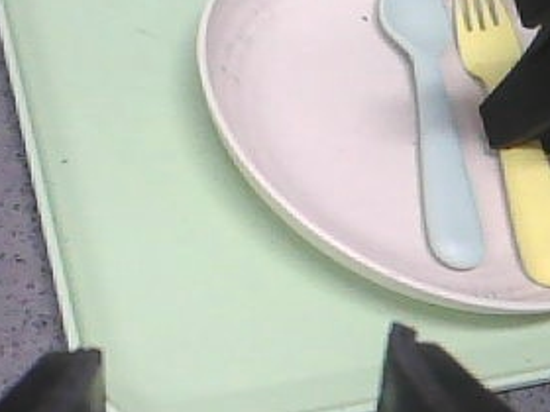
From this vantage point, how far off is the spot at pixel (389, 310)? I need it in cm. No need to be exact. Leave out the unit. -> 34
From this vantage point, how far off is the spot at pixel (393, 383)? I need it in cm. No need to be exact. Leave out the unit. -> 11
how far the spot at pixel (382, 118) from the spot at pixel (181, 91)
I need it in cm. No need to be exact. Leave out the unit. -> 8
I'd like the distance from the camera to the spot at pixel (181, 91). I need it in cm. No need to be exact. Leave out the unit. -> 38
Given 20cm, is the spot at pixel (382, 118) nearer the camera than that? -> No
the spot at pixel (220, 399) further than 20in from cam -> No
